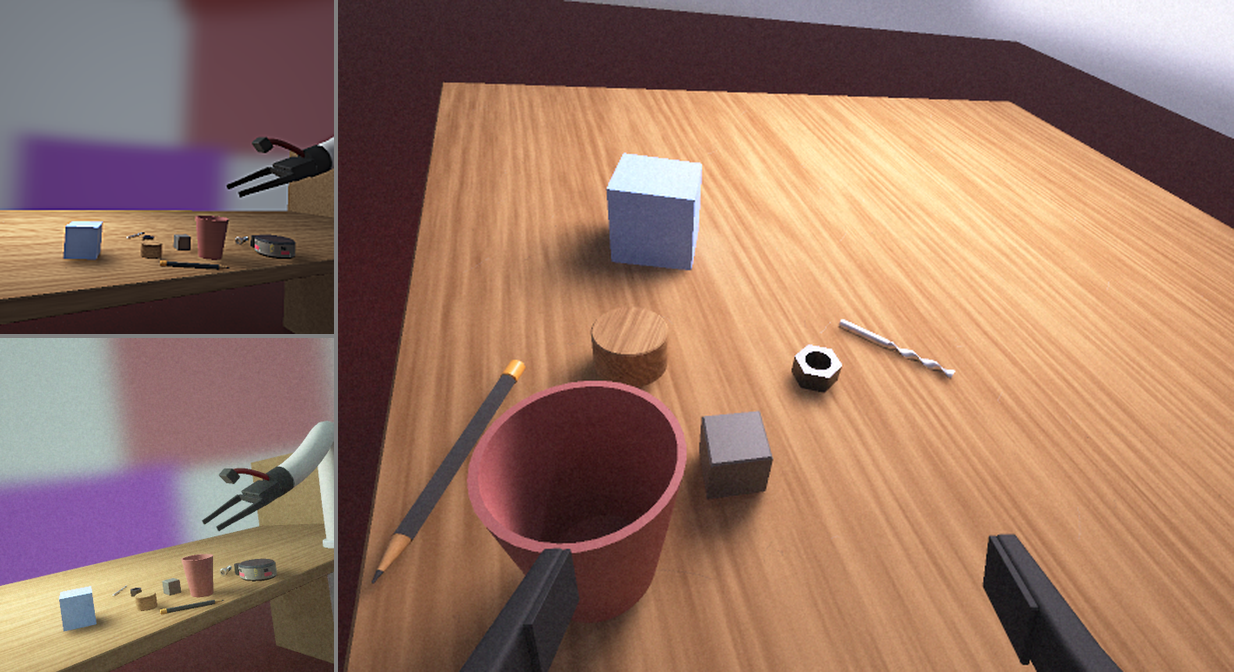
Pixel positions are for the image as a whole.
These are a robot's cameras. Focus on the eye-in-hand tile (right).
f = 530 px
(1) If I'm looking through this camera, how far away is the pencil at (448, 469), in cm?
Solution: It's about 24.2 centimeters away.
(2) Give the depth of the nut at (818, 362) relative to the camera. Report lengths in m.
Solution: Estimated at 0.337 meters.
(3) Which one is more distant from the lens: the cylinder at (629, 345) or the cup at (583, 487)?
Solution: It would be the cylinder.
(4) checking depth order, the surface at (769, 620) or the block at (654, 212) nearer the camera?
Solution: The surface at (769, 620) sits closer.
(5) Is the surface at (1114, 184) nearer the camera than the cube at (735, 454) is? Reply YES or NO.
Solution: NO
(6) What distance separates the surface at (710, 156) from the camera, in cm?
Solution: 55.2 centimeters, roughly.
